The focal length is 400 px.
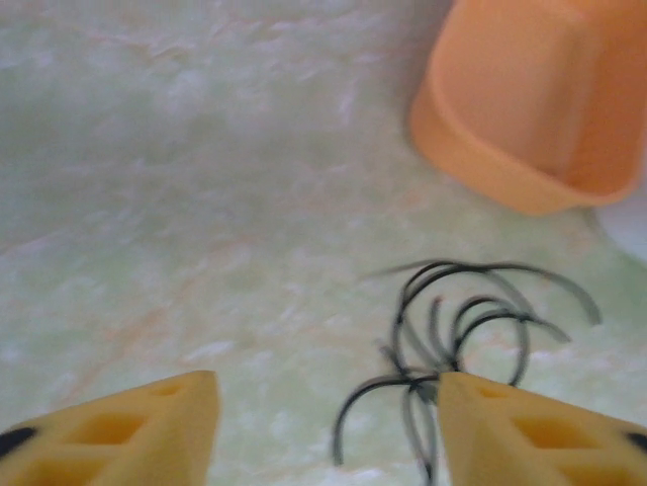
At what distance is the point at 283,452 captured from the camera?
0.239m

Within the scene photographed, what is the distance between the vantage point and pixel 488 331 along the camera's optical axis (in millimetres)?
286

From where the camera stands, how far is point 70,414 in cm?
7.0

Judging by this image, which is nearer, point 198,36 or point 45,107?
point 45,107

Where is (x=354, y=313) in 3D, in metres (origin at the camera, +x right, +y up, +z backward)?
(0.021, -0.048, -0.268)

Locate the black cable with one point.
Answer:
(455, 304)

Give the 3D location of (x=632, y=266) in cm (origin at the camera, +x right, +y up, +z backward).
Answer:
(25.6, -2.0, -32.6)

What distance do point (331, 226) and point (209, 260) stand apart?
85 millimetres

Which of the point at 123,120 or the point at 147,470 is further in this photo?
the point at 123,120

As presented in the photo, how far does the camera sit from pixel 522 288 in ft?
0.984

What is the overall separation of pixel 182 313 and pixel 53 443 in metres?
0.189

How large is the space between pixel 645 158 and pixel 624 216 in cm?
4.7

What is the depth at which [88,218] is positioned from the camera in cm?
24.7

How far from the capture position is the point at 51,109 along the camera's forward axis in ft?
0.845

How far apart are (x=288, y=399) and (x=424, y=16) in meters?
0.328

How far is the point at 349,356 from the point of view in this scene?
261mm

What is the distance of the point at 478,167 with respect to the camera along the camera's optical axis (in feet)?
0.877

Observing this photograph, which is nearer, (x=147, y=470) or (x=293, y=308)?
(x=147, y=470)
